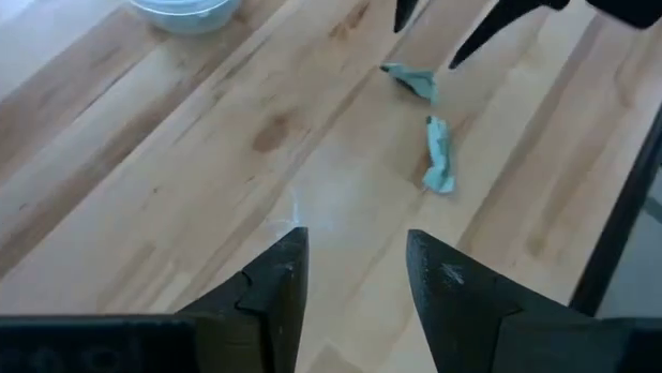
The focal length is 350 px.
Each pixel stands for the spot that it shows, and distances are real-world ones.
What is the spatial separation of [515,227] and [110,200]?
0.295m

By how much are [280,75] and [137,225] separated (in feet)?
0.485

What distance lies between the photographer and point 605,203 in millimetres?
294

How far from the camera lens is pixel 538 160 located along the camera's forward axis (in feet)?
0.957

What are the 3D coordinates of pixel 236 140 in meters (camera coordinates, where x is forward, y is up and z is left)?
(0.250, 0.033, 0.068)

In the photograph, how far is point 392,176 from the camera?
0.265m

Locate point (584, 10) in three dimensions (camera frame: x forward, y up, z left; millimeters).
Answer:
(344, 176, -253)

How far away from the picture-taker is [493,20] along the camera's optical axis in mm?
214

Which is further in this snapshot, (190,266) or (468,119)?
(468,119)

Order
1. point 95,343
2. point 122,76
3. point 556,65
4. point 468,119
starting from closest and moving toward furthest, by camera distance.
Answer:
1. point 95,343
2. point 122,76
3. point 468,119
4. point 556,65

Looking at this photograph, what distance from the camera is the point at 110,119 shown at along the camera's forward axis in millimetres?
239

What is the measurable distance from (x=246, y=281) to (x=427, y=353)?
8.28 inches

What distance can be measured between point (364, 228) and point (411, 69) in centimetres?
13.6

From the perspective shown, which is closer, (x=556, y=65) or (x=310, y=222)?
(x=310, y=222)

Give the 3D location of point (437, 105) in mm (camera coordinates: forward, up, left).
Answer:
(287, 67, -88)

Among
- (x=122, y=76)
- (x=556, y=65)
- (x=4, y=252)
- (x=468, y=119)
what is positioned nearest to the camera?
(x=4, y=252)

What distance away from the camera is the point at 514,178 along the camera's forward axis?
28.3 centimetres

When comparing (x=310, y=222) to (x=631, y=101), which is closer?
(x=310, y=222)

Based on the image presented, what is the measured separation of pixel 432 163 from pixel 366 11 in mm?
143

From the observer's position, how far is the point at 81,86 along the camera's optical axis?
0.790 feet

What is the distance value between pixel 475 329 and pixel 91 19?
31.6 centimetres

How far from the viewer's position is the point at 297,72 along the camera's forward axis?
0.272m

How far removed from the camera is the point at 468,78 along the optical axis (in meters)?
0.299
